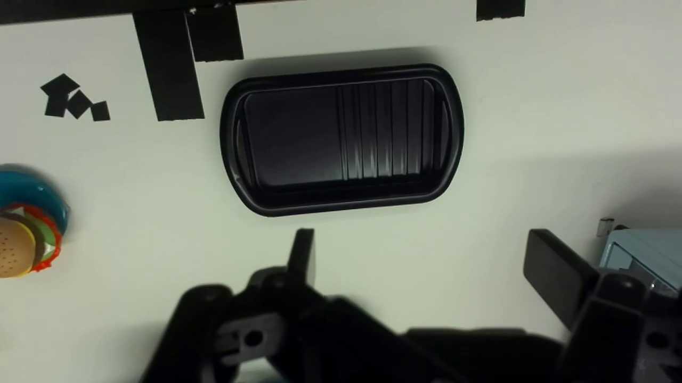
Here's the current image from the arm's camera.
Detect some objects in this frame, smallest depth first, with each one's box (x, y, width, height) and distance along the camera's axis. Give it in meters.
- blue plate: [0, 171, 68, 64]; 0.432 m
- black rectangular tray: [220, 64, 244, 153]; 0.441 m

